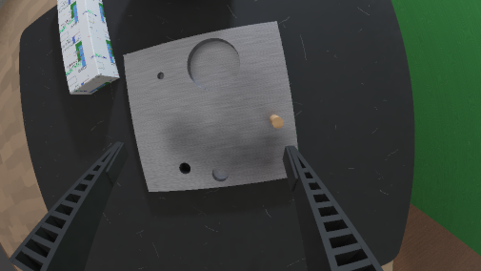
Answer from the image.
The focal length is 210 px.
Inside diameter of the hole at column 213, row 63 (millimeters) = 44
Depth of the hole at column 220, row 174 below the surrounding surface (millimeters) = 7
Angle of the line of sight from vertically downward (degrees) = 10
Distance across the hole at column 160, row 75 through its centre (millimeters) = 6
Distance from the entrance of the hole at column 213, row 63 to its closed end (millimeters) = 10
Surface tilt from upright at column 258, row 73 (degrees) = 90
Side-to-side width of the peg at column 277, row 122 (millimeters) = 8
